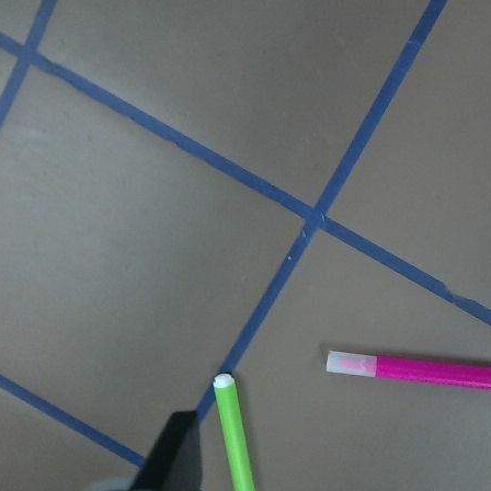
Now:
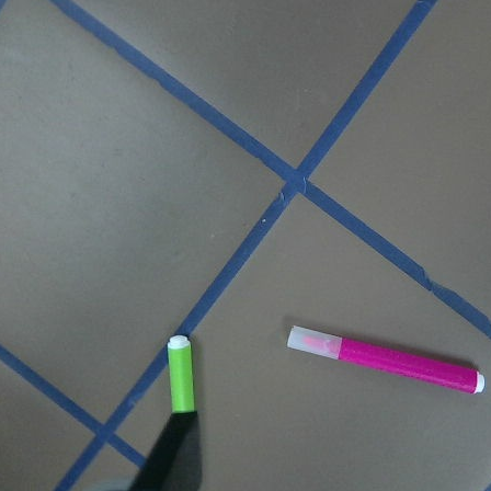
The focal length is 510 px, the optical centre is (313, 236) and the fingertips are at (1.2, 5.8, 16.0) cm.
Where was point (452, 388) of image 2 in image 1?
[484, 389]
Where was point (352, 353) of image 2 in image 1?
[387, 369]
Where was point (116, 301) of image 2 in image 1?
[159, 349]
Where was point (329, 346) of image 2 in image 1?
[365, 366]
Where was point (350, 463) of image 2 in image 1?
[397, 471]
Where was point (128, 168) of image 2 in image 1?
[156, 225]
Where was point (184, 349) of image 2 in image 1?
[230, 386]
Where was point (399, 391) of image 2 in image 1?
[435, 399]
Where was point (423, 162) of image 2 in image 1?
[431, 187]
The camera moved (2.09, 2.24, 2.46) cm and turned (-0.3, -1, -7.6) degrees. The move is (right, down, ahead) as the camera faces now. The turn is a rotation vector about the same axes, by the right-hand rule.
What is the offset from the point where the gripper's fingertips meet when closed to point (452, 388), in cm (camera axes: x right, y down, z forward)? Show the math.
Match in image 1: (484, 389)
Lens distortion: small
With the camera's turn undone = (484, 389) rotated by (0.3, 1, 7.6) degrees = (472, 409)
Shift in y = 409 − 388 = 21 px
Pixels from centre = 409 − 236 = 173 px
Depth = (focal length × move down − pixels from centre × move ahead) ÷ shift = (510 × 2.24 − 173 × 2.46) ÷ 21 = (1142.4 − 425.58) ÷ 21 = 716.82 ÷ 21 = 34.1 cm
Right of the camera = (x − centre x) × depth ÷ focal length = (452 − 313) × 34.1 ÷ 510 = 9.3 cm
Down from the camera = (y − centre y) × depth ÷ focal length = (388 − 236) × 34.1 ÷ 510 = 10.2 cm
Offset = (right, down, depth) − fingertips = (9.3, 10.2, 34.1) − (1.2, 5.8, 16.0) = (8.1, 4.4, 18.1) cm
Would the fingertips close on that exact spot? no
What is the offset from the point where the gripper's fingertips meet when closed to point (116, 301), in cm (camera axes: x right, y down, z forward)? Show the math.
Match in image 1: (159, 349)
Lens distortion: small
With the camera's turn undone = (159, 349) rotated by (0.3, 1, 7.6) degrees = (155, 325)
Shift in x = 155 − 116 = 39 px
Pixels from centre = 155 − 313 = -158 px
Depth = (focal length × move right − pixels from centre × move ahead) ÷ shift = (510 × 2.09 − (-158) × 2.46) ÷ 39 = (1065.9 − (-388.68)) ÷ 39 = 1454.58 ÷ 39 = 37.3 cm
Right of the camera = (x − centre x) × depth ÷ focal length = (116 − 313) × 37.3 ÷ 510 = -14.4 cm
Down from the camera = (y − centre y) × depth ÷ focal length = (301 − 236) × 37.3 ÷ 510 = 4.8 cm
Offset = (right, down, depth) − fingertips = (-14.4, 4.8, 37.3) − (1.2, 5.8, 16.0) = (-15.6, -1.0, 21.3) cm
Would the fingertips close on that exact spot? no
